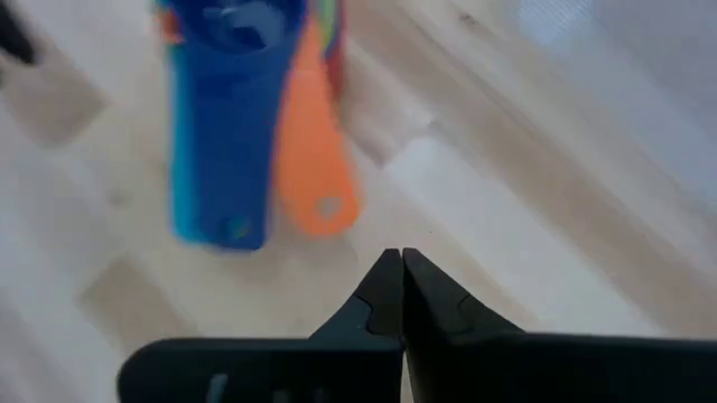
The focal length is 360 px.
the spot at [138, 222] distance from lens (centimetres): 21.2
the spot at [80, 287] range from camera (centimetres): 20.9
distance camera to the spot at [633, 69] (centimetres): 21.3
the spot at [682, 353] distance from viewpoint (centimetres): 3.4
